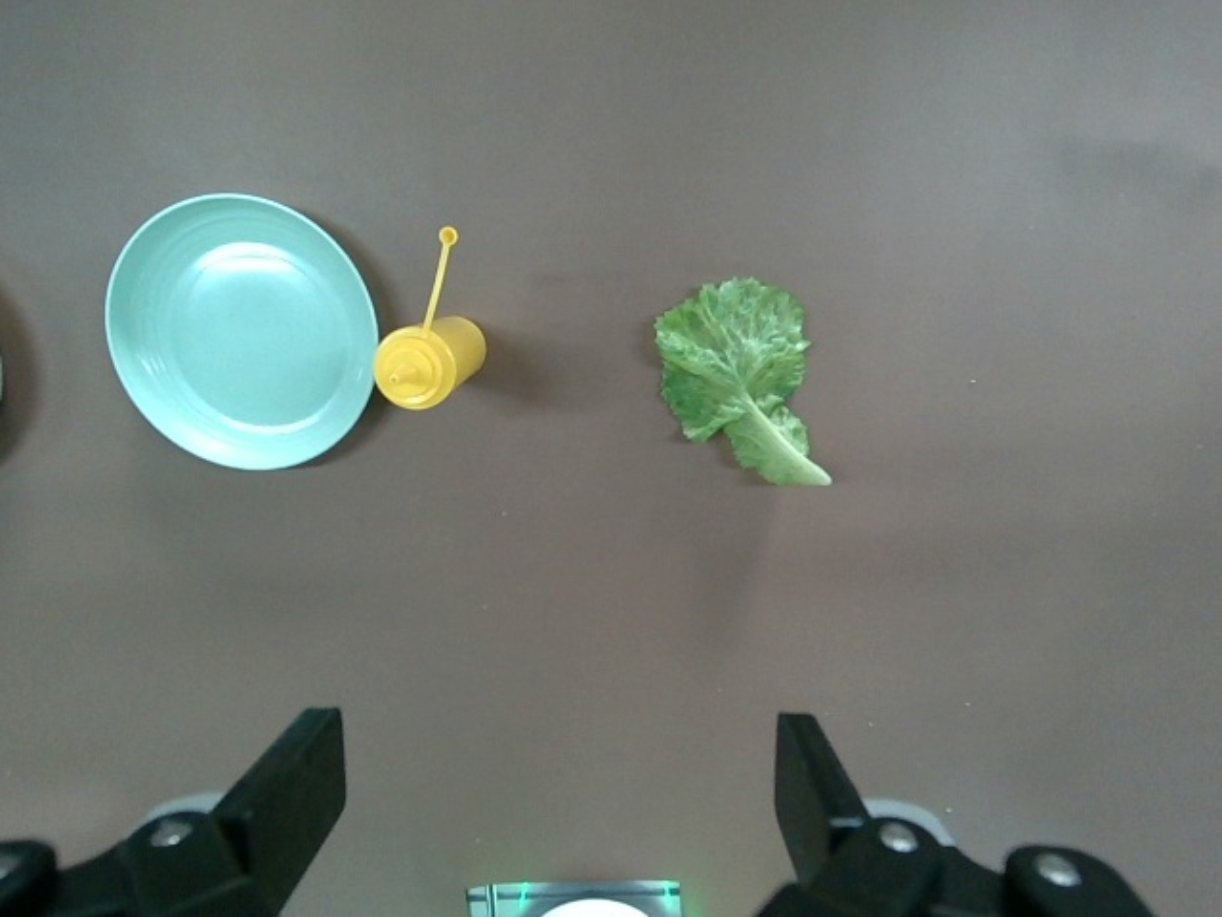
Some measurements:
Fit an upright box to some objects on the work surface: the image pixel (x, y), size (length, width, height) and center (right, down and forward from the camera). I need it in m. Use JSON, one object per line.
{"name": "yellow cup with straw", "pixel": [419, 367], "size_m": [0.099, 0.045, 0.158], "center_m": [-0.113, -0.093, 0.480]}
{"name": "green lettuce leaf", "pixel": [732, 354], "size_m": [0.156, 0.110, 0.031], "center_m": [0.096, -0.052, 0.554]}
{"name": "turquoise plate", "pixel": [237, 325], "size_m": [0.193, 0.191, 0.024], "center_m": [-0.271, -0.092, 0.550]}

